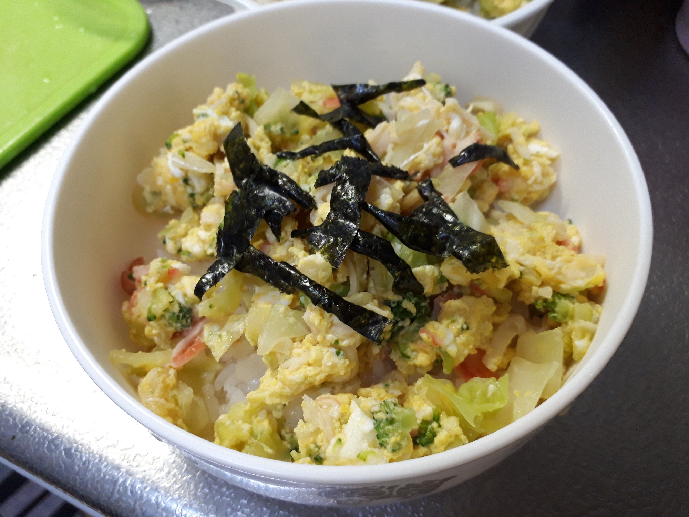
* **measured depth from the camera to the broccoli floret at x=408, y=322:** 15.0 cm
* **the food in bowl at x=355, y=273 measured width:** 11.3 cm
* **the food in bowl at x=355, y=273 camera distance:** 15.1 cm
